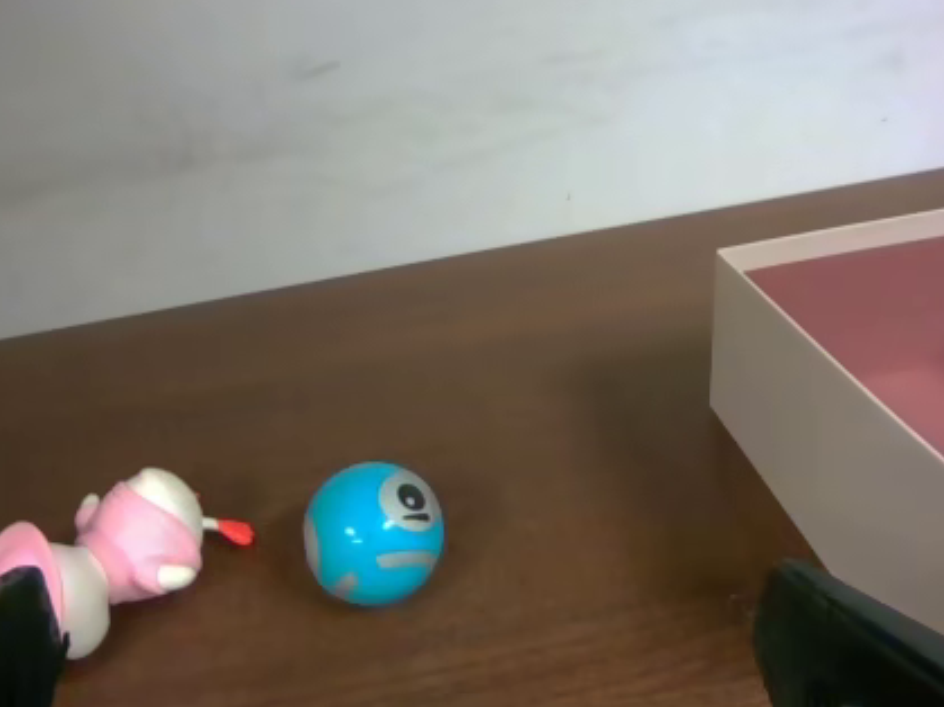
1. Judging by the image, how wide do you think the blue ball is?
~0.057 metres
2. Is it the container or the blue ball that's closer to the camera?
the container
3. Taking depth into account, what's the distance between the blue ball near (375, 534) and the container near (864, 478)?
~0.176 metres
